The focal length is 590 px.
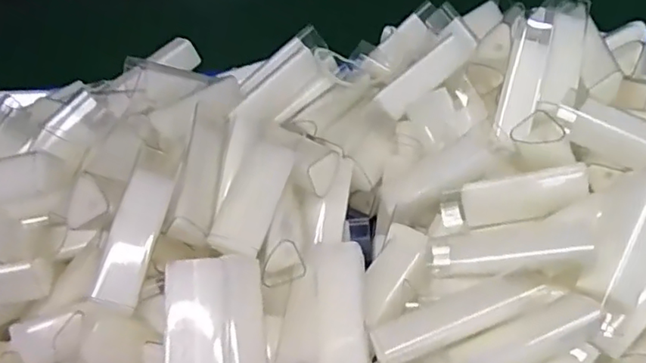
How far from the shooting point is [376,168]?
0.30m

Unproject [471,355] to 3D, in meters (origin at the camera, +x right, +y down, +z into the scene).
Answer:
(0.055, 0.064, 0.217)

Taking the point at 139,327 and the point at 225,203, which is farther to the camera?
the point at 225,203

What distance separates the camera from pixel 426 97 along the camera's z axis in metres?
0.30

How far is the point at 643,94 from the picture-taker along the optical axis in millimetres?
313

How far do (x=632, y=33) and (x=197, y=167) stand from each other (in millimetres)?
246

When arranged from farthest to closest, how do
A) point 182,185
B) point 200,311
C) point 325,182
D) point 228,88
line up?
point 228,88
point 325,182
point 182,185
point 200,311

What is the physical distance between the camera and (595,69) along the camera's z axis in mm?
296

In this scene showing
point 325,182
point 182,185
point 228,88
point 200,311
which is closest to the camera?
point 200,311

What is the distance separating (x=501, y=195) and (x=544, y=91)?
5.9 centimetres

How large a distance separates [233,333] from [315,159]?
9.0cm

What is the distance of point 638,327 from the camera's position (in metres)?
0.23

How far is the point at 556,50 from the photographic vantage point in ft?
0.96

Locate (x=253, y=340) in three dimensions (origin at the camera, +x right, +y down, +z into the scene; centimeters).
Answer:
(-2.6, 6.0, 22.2)

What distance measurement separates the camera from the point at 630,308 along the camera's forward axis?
22.9cm

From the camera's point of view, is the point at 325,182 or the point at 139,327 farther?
the point at 325,182

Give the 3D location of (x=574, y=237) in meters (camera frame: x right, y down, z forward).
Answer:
(0.103, 0.023, 0.242)

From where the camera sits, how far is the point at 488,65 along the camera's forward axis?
11.84 inches

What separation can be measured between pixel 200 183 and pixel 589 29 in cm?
20.9

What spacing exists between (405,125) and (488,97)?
4.5 centimetres

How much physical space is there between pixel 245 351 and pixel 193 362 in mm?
20

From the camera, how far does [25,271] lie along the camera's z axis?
9.11 inches
